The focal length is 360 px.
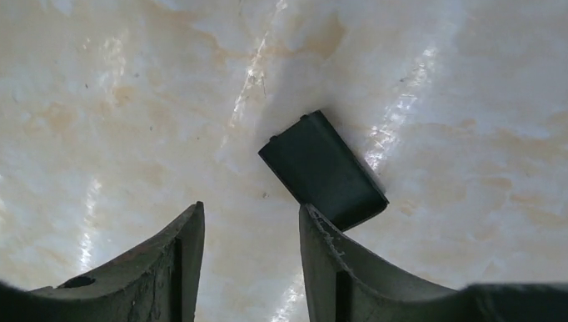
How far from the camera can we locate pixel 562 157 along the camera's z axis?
176 mm

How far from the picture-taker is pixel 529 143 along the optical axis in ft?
0.58

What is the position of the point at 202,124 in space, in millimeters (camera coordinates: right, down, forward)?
(-44, -20, 194)

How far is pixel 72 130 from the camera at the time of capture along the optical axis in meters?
0.21

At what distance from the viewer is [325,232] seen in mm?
110

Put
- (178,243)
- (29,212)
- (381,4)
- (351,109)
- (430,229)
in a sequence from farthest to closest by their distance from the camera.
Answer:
(29,212), (430,229), (351,109), (381,4), (178,243)

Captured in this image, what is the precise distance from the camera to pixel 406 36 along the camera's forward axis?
16.4 centimetres

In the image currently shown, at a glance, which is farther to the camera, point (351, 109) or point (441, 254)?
point (441, 254)

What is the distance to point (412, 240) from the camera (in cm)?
20.5

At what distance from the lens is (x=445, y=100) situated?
17.3 cm

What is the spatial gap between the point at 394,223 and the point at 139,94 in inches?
6.18

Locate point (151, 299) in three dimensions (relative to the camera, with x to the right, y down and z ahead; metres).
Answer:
(-0.027, 0.028, 0.072)

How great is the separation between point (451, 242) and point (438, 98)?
0.269 ft

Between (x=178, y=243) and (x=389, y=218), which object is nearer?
(x=178, y=243)

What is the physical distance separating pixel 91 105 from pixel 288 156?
0.12 meters

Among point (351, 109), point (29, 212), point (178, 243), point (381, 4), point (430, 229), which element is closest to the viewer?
point (178, 243)

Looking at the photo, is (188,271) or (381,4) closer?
(188,271)

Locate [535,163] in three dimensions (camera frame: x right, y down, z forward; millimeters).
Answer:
(120, 1, 179)

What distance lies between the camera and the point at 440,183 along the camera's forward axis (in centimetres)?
18.9

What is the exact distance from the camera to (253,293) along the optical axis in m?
0.24

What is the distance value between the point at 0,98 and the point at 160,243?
0.602 feet

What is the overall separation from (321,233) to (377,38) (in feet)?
0.33

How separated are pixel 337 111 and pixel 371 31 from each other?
4.0cm
